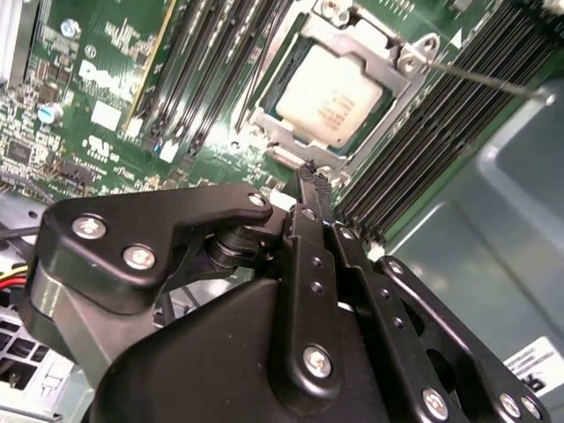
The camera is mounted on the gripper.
Tell me the distance from the viewpoint to the surface at (319, 368).
[A] 20.0 cm
[B] 6.2 cm
[C] 11.2 cm
[D] 36.0 cm
[B]
Farther one, the surface at (405, 126) or the surface at (382, 234)?
[A] the surface at (405, 126)
[B] the surface at (382, 234)
[B]
Tell me the distance from the viewpoint to the surface at (549, 406).
[A] 11.7 cm
[B] 24.4 cm
[A]
If you stretched a string from the surface at (319, 368) straight to the surface at (338, 166), how long would it be?
[A] 7.4 cm
[B] 29.1 cm
[C] 57.6 cm
[D] 14.7 cm
[D]
